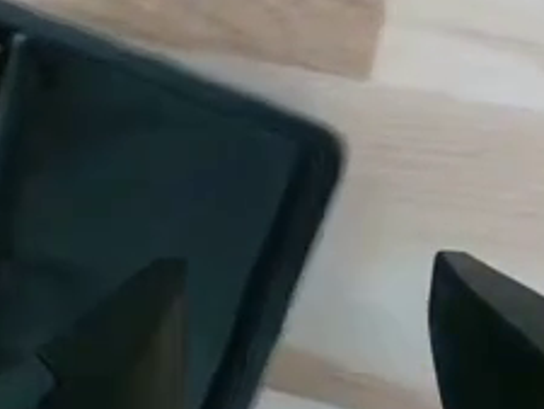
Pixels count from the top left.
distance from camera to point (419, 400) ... 8.2 in
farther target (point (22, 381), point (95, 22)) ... point (95, 22)
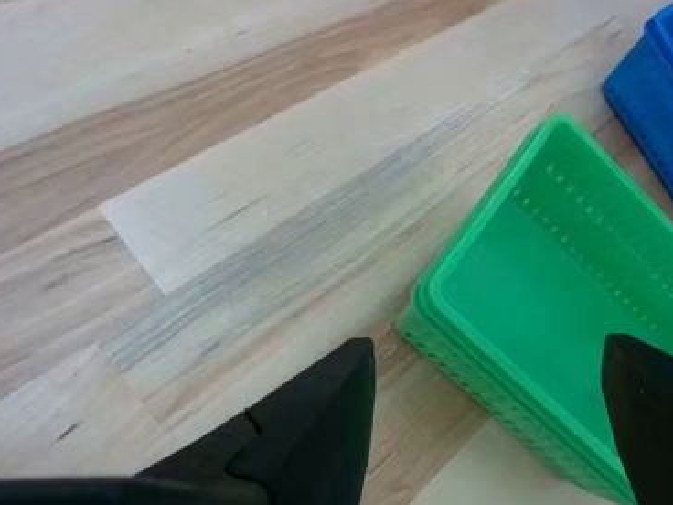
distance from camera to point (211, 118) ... 10.7 in
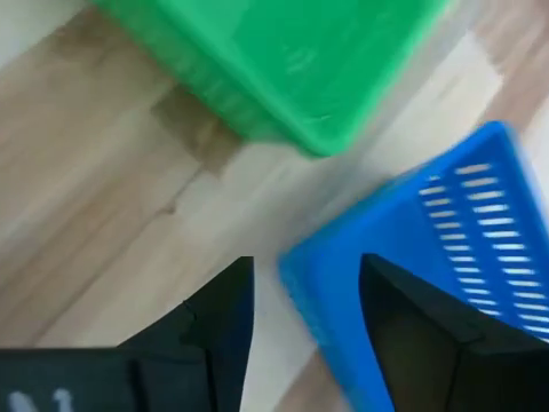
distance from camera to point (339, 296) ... 7.5 in
